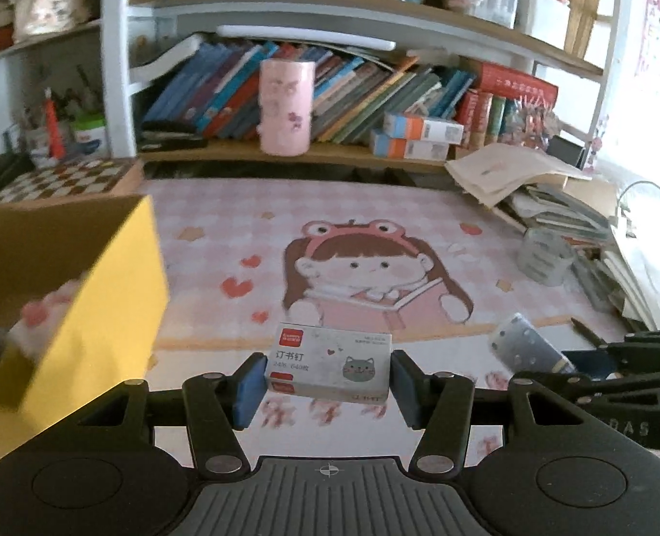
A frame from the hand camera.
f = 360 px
- Not the pixel distance, the real one: how far is the spot at (x=231, y=347) from the small staple box seen at (x=330, y=363), in centimeters? No need to be exact. It may not be in the frame, in which case answer "NOT_FOUND".
- 19 cm
- Point to the pink cartoon desk mat. It may not be in the frame, in which case answer "NOT_FOUND".
- (x=213, y=229)
- Give me the depth of the spot at (x=309, y=187). [centimeters] No need to be exact.
- 57 cm
- Is a yellow box in the frame? Answer yes or no.
- Yes
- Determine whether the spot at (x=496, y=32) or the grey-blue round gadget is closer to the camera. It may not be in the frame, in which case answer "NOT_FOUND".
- NOT_FOUND
